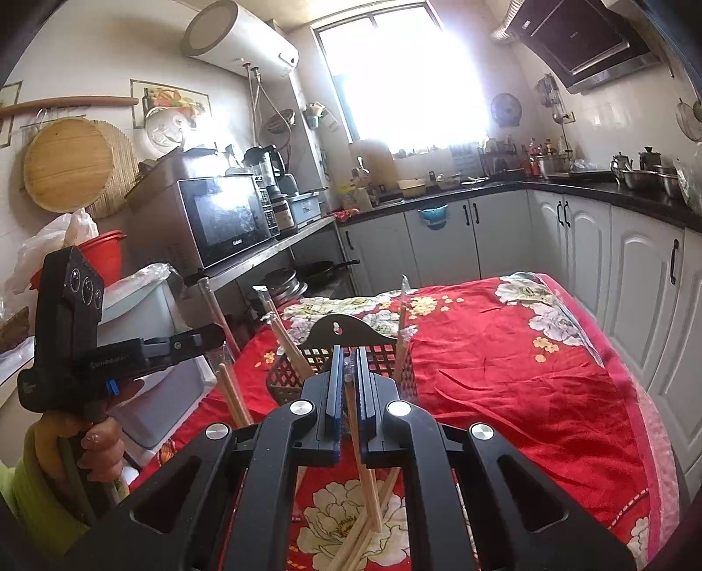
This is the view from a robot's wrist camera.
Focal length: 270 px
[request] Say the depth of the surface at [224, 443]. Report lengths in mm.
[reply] 60
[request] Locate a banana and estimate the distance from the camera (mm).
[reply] banana not visible
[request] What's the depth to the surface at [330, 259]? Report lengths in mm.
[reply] 1759
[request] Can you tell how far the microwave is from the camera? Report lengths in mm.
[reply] 748
